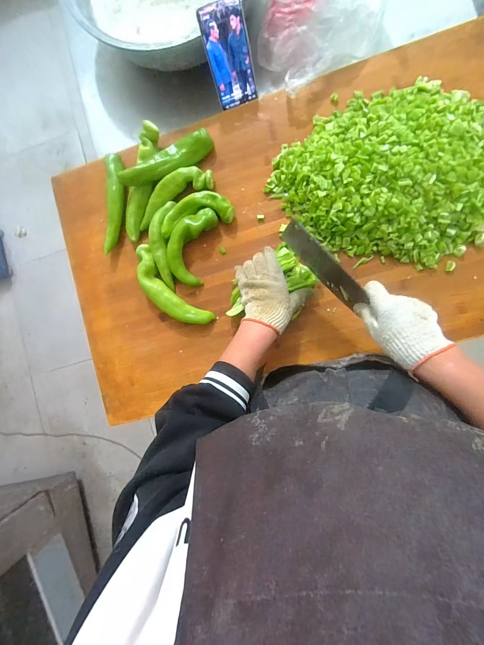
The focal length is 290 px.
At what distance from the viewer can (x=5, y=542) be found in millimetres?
1037

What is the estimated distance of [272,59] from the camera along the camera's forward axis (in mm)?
547

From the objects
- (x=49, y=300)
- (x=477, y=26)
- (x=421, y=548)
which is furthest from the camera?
(x=49, y=300)

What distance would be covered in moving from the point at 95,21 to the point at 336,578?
3.026 feet

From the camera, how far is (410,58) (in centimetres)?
52.1

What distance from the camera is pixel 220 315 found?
1.840 ft

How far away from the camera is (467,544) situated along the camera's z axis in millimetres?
155

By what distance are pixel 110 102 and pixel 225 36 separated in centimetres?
29.0

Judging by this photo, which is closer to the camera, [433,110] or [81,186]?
[433,110]

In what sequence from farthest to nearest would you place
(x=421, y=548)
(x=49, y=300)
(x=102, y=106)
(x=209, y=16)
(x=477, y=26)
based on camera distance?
(x=49, y=300) → (x=102, y=106) → (x=477, y=26) → (x=209, y=16) → (x=421, y=548)

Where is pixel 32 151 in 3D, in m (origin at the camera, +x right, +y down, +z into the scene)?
(-1.131, -0.927, 1.547)

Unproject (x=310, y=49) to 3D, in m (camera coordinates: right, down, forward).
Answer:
(0.126, -0.505, 0.528)

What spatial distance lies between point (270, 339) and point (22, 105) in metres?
2.033

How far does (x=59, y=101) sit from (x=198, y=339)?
177.9cm

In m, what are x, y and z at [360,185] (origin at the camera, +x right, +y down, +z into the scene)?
(0.201, -0.232, 0.484)

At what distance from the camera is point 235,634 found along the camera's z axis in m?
0.149

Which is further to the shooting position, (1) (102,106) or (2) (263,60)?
(1) (102,106)

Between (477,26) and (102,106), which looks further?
(102,106)

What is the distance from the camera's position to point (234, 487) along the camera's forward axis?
0.217 m

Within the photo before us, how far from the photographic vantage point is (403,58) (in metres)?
0.518

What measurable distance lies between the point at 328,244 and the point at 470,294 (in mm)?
263

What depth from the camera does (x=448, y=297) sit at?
1.678 ft

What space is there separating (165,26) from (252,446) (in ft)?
2.458
